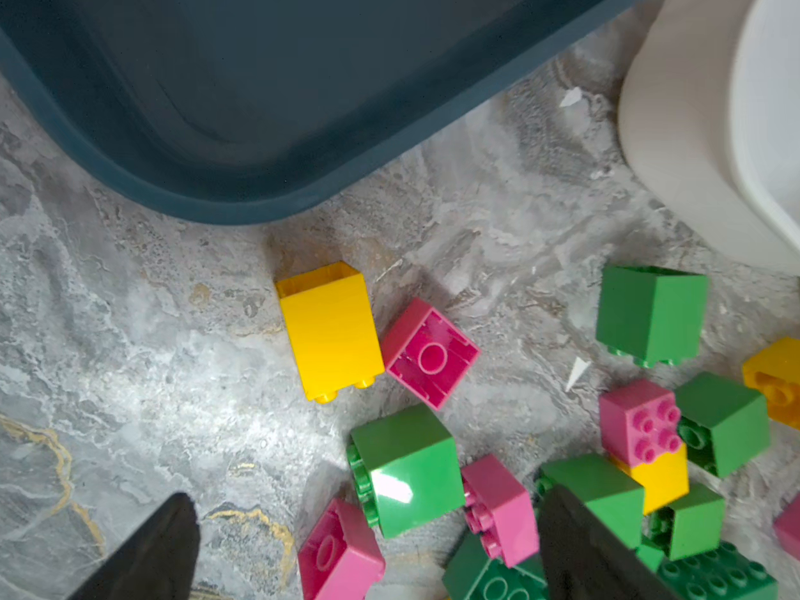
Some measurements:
<question>Could you estimate how far the green lego seen at (402,450) is from the fingertips of the gripper? (Unit: centimetres)</question>
<answer>About 9.1 cm from the green lego seen at (402,450).</answer>
<question>Teleop check — nudging the hand 9.9 cm forward, would it still be short of the pink brick seen at (501,519)?</question>
<answer>No.</answer>
<question>The pink lego seen at (343,565): nearer than 20 cm to the end effector's fingertips?</question>
<answer>Yes.</answer>
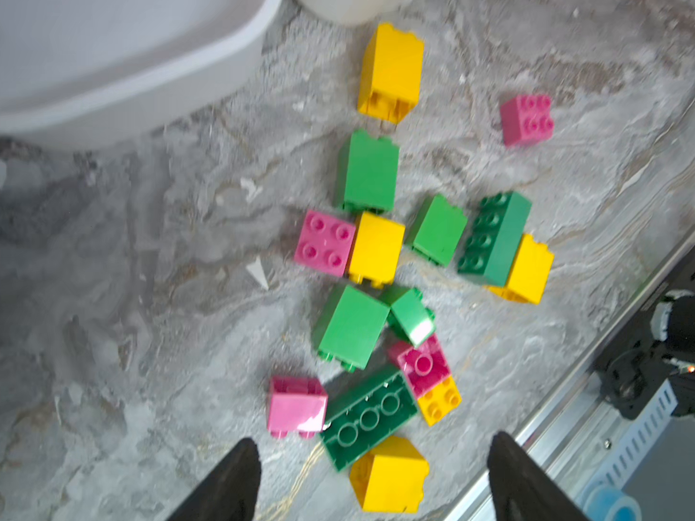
<question>Could you estimate how far the pink lego seen at (527,122) is from the fingertips of the gripper? (Unit: centimetres)</question>
<answer>About 24.8 cm from the pink lego seen at (527,122).</answer>
<question>Teleop check — nudging the hand 40 cm forward, would it still be short of the yellow brick seen at (390,74)?</question>
<answer>No.</answer>
<question>The green lego seen at (374,408): nearer than 20 cm to the end effector's fingertips?</question>
<answer>Yes.</answer>
